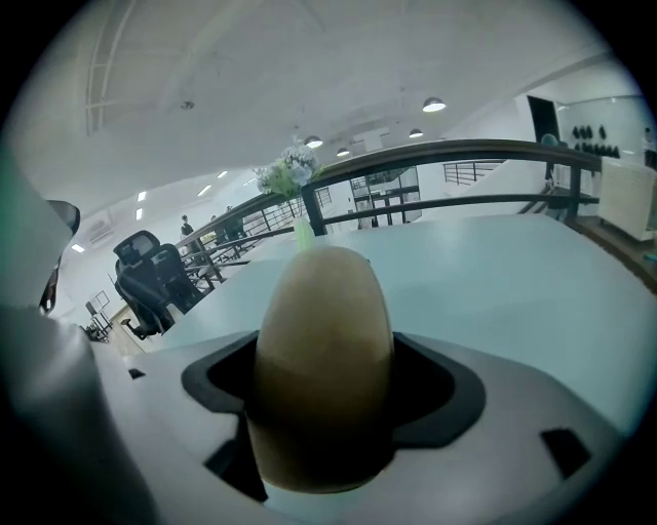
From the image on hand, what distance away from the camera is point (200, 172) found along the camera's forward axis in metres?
2.346

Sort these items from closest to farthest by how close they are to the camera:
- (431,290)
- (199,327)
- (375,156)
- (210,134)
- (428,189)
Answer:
1. (431,290)
2. (199,327)
3. (375,156)
4. (210,134)
5. (428,189)

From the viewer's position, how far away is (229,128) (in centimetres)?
232.2

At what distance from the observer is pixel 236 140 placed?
2.664 m

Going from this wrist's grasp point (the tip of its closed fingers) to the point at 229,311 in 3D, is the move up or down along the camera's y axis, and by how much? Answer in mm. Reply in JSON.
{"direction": "down", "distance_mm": 72}

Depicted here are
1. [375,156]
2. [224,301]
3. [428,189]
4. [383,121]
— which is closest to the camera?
[224,301]

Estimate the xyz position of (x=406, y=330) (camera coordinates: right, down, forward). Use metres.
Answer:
(0.097, 0.089, 0.175)

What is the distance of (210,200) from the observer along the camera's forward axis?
6205mm

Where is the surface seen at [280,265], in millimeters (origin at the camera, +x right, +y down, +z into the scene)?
(-159, 15, 500)

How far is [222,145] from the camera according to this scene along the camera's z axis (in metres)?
2.436

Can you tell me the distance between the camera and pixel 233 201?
604.5 centimetres

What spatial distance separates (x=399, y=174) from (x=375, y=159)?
6.489 meters

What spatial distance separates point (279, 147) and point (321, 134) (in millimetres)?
1449

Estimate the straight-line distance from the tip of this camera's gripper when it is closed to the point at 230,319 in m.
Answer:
0.302

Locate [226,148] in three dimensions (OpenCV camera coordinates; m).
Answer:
(-2.223, -2.440, 2.564)

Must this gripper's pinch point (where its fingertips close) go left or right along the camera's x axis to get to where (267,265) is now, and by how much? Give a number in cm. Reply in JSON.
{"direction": "left", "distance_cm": 21.4}

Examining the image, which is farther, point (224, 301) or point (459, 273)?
point (224, 301)

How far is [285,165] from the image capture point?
33.1 centimetres

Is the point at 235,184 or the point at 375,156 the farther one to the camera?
the point at 235,184

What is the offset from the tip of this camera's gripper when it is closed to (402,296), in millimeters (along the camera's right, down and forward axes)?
(124, 5, 122)

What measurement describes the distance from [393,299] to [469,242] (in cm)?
26.7

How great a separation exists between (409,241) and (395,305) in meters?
0.238

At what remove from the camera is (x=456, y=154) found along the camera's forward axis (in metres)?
0.393

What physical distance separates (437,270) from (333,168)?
0.546 meters

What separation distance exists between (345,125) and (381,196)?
324.3cm

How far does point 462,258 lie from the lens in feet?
0.839

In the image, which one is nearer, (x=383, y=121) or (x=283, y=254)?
(x=283, y=254)
